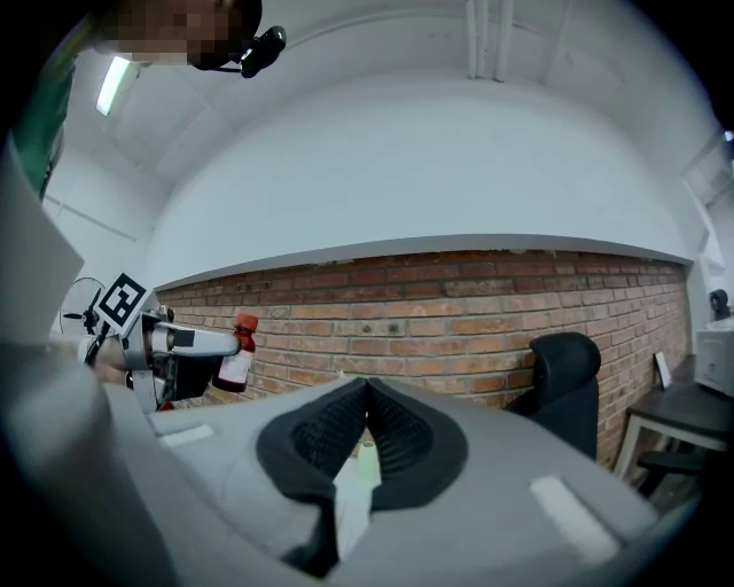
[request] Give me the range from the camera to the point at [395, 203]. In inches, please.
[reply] 18.5 inches
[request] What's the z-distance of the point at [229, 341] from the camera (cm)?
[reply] 17.0 centimetres
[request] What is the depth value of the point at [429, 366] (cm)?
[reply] 47.4 centimetres
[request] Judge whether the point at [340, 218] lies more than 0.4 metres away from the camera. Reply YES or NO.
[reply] YES
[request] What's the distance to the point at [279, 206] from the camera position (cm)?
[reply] 58.9 centimetres
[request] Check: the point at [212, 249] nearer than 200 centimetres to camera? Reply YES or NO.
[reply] YES
